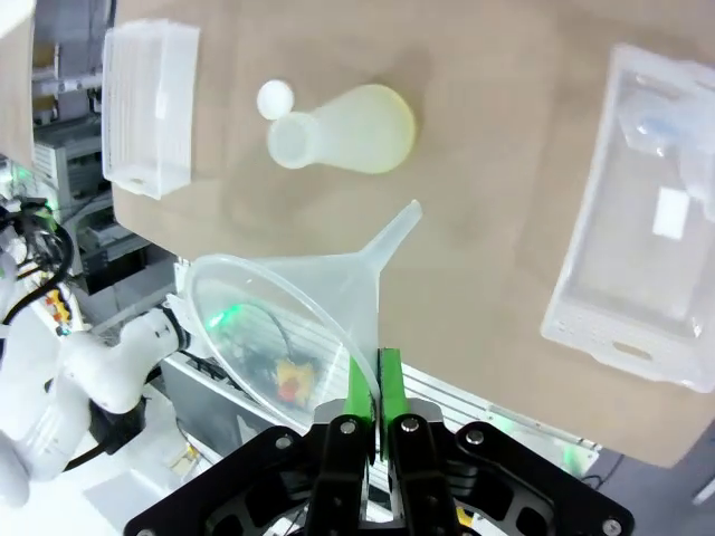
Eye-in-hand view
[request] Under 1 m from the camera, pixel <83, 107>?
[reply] no
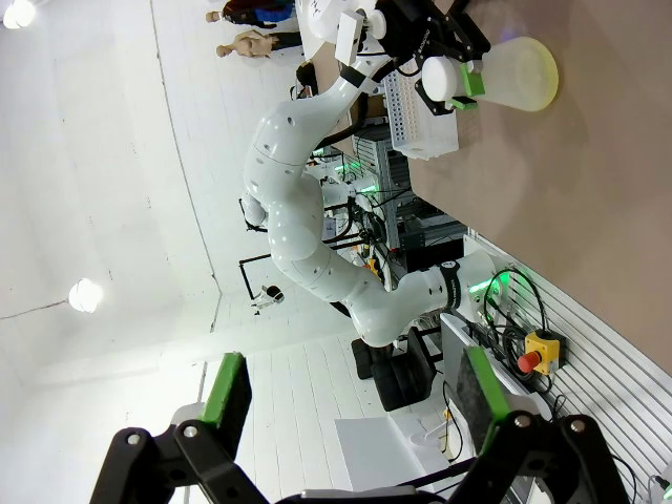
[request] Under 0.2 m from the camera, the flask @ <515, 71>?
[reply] no
